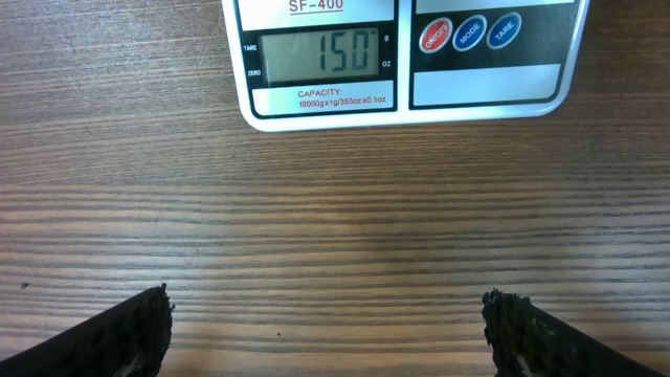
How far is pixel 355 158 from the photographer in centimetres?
18.3

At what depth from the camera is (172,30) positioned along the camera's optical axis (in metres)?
0.165

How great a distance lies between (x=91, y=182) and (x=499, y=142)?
0.741ft

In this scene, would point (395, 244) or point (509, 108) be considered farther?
point (395, 244)

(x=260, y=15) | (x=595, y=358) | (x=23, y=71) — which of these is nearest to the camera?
(x=595, y=358)

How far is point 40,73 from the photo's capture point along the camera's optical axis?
0.566 ft

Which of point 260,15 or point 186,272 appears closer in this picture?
point 260,15

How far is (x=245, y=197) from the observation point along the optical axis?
19.1cm

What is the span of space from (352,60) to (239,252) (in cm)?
12.6

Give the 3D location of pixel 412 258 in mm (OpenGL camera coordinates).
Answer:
(46, -41, -201)

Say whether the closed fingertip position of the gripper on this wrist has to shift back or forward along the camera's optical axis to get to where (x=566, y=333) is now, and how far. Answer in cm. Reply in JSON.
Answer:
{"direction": "back", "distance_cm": 2.5}

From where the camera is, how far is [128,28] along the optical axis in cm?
16.5

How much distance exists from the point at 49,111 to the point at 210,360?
178 mm

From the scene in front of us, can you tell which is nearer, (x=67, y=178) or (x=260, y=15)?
(x=260, y=15)

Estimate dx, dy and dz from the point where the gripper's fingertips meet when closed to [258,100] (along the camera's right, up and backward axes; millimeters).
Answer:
(-35, 75, -62)

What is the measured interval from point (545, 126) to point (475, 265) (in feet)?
0.283

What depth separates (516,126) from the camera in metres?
0.176

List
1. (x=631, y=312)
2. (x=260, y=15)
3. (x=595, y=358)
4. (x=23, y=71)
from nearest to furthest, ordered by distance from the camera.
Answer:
(x=595, y=358) < (x=260, y=15) < (x=23, y=71) < (x=631, y=312)

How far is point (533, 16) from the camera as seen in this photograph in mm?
142

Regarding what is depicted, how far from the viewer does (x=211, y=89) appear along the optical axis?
173 millimetres

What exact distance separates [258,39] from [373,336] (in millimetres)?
185

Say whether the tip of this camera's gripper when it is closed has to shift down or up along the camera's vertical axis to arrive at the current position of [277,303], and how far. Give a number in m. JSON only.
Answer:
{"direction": "down", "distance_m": 0.038}

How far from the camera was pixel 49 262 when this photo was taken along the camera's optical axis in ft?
0.680

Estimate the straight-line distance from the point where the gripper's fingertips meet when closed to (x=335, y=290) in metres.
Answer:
0.117

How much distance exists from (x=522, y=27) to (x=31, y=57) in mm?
235

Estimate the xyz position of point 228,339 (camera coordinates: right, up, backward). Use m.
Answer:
(-0.070, -0.099, -0.222)

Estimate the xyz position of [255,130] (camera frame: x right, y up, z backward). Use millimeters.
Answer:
(-42, 31, -179)
